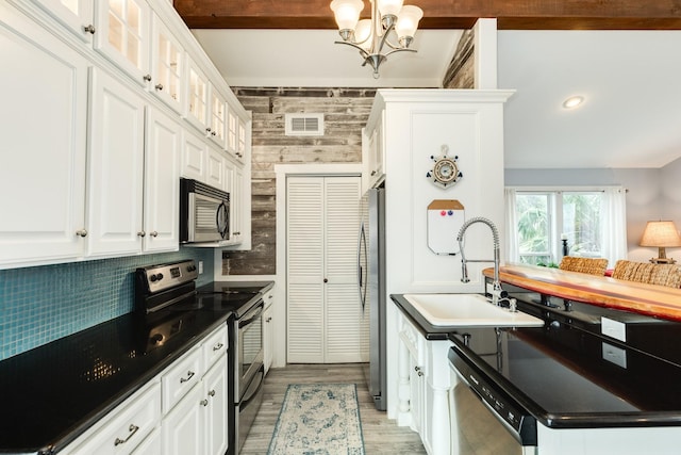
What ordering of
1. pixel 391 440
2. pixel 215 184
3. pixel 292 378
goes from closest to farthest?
pixel 391 440, pixel 215 184, pixel 292 378

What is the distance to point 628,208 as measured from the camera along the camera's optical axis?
587 cm

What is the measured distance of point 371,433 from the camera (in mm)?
2361

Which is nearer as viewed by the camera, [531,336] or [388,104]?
[531,336]

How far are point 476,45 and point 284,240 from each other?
8.27 feet

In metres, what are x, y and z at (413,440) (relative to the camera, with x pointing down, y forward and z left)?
(1.46, 2.28, -0.50)

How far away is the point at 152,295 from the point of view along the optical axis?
6.85 ft

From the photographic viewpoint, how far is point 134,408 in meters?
1.10

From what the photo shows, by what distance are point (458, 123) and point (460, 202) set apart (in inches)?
24.3

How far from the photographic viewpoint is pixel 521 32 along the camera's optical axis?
2.87 meters

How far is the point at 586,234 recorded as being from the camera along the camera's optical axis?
5.92 meters

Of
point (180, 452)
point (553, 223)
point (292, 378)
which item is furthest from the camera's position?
point (553, 223)

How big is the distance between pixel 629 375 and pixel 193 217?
2.19 metres

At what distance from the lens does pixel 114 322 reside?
1.84 meters

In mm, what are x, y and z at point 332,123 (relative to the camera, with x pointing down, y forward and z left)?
(-1144, 3658, 88)

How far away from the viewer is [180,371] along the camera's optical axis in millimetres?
1435

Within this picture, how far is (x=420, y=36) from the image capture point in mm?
2971

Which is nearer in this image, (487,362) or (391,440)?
(487,362)

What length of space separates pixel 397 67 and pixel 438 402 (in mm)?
3041

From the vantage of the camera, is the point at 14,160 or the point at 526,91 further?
the point at 526,91

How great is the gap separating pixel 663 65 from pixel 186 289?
486 centimetres

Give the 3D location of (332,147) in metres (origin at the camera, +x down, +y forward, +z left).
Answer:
(-0.87, 3.65, 0.09)

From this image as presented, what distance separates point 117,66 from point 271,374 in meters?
2.94
